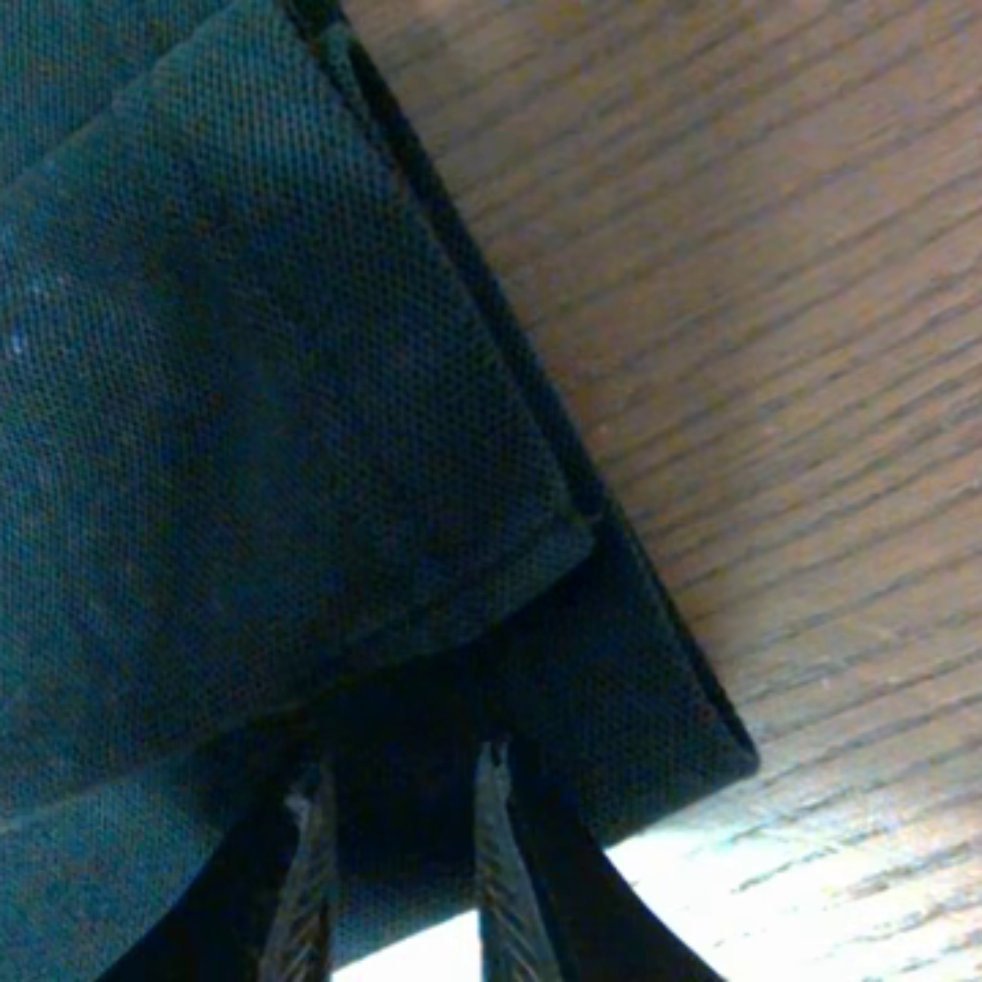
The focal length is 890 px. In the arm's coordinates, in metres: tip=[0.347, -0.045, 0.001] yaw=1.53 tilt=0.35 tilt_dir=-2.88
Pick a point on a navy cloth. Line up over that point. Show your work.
Navy cloth: pixel (58, 451)
Going straight down, the gripper lands at: (403, 784)
Gap right in the picture ≈ -0.040 m
Gap up in the picture ≈ 0.038 m
Picture right, in the arm's axes = (cos(yaw), sin(yaw)) = (cos(1.53), sin(1.53)) = (0.041, 0.999)
Picture up, in the arm's axes = (-sin(yaw), cos(yaw)) = (-0.999, 0.041)
Move = gap right × picture right + gap up × picture up = -0.040 × (0.041, 0.999) + 0.038 × (-0.999, 0.041) = (-0.040, -0.038) m
Target = tip + move = (0.347, -0.045) + (-0.040, -0.038) = (0.307, -0.083) m
Length of the move = √((-0.040)² + (-0.038)²) = 0.055 m
Lined up before the move (within 0.02 m)? 0.055 ≥ 0.02, so no
